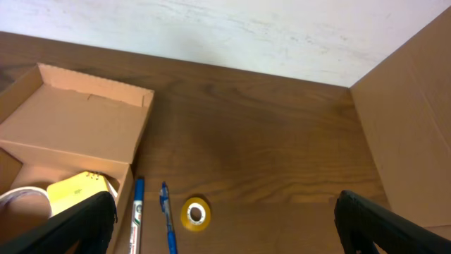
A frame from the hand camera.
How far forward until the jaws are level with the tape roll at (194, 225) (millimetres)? about 225 mm
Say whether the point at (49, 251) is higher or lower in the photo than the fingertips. lower
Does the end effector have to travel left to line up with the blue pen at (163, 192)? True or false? true
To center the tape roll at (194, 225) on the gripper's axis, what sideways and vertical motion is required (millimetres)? left by 53 mm, then down by 260 mm
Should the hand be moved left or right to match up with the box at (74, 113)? left
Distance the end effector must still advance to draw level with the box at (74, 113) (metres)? about 0.277 m
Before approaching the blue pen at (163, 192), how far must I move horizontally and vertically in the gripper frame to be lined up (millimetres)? left by 114 mm, then down by 221 mm
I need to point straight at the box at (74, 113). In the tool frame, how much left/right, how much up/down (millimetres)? left by 250 mm, then down by 67 mm
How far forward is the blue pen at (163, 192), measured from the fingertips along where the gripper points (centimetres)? about 26.5 cm
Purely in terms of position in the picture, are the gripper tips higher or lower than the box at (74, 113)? lower
